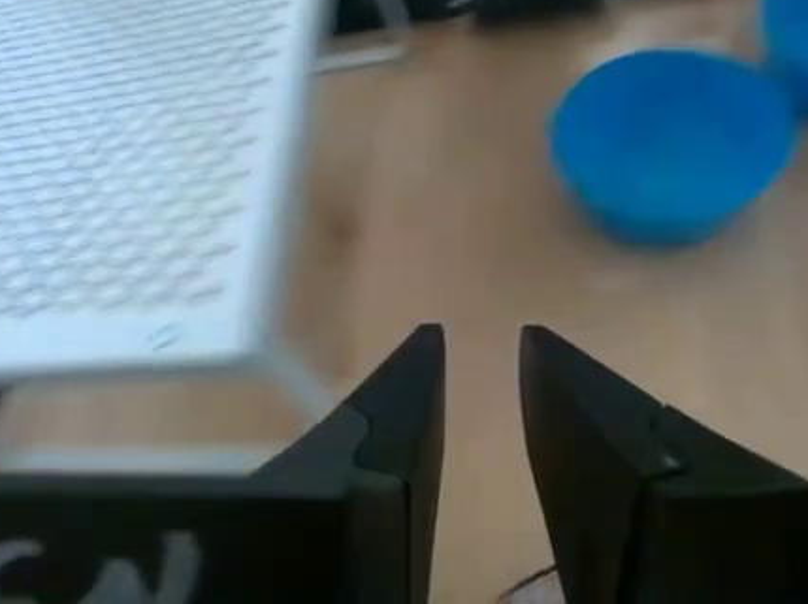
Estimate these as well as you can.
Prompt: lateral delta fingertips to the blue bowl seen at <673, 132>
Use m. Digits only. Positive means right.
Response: 0.149

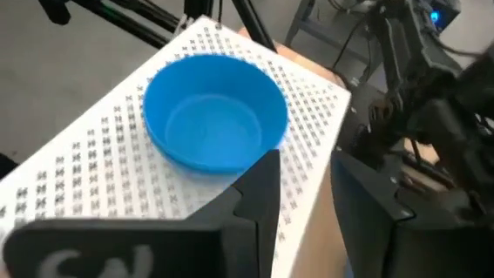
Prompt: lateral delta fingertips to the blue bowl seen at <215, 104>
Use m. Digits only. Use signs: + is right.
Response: -0.075

